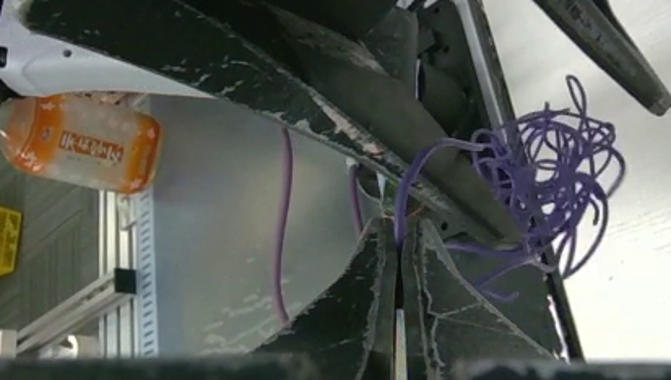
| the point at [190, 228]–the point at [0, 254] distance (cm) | 284 |
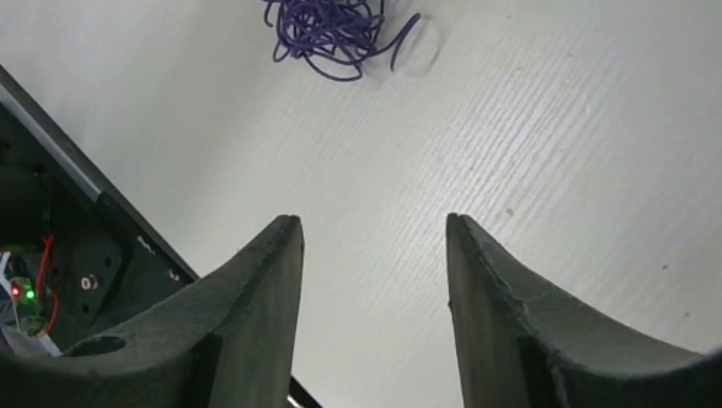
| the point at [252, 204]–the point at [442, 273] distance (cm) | 12 |
